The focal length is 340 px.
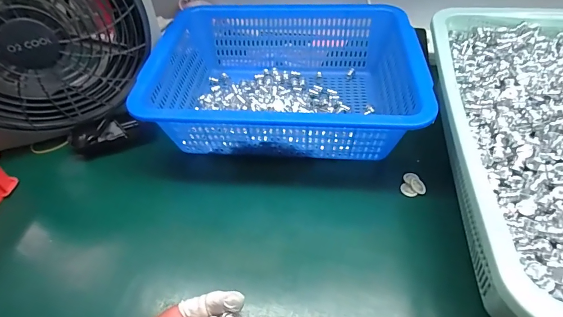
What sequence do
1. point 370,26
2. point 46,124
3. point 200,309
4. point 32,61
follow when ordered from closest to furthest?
point 200,309, point 32,61, point 46,124, point 370,26

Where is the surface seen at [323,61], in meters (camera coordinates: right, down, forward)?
(0.072, -0.167, 0.570)

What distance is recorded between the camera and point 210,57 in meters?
0.572

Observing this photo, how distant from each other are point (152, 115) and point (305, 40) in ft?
0.995

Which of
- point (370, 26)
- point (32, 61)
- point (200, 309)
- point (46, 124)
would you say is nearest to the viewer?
point (200, 309)

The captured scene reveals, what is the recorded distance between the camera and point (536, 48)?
428 mm

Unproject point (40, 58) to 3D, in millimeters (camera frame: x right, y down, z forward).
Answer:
(-292, -121, 407)

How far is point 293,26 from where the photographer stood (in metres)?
0.547

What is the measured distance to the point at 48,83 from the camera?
0.438 metres

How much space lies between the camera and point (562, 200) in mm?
302

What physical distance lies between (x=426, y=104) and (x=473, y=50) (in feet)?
0.481

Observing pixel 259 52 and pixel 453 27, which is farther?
pixel 259 52

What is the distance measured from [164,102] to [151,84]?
0.098ft

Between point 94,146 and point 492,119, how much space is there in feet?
1.663

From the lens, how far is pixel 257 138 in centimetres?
41.4

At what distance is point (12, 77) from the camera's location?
15.96 inches

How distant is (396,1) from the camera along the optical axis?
2.632 feet

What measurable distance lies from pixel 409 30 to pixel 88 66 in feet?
1.441

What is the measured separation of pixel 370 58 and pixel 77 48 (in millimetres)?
423

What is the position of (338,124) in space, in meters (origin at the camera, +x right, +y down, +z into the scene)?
(0.060, -0.037, 0.357)

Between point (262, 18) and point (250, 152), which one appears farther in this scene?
point (262, 18)

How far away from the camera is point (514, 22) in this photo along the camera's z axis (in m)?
0.457

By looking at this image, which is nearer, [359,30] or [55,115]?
[55,115]
